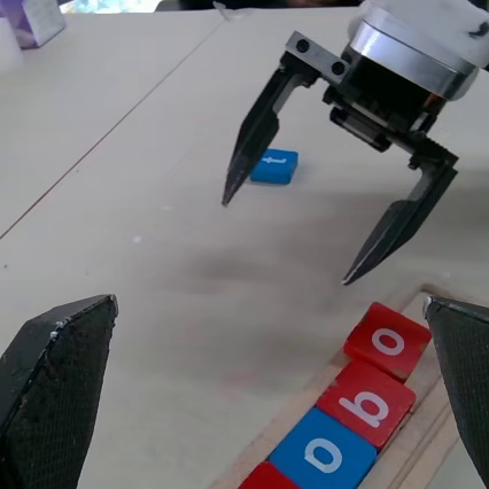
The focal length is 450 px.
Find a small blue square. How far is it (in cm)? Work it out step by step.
Location: (323, 456)
Edges: (292, 428), (357, 486)
Size in pixels = √((357 - 292)² + (486 - 428)²) = 87 px
Physical size ≈ 3.2 cm
Depth = focal length · physical size / size in pixels = 450 · 3.2 / 87 = 16.6 cm
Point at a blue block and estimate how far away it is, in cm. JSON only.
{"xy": [277, 167], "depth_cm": 31.7}
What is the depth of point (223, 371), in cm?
21.5
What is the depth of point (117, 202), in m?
0.321
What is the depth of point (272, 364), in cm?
21.5
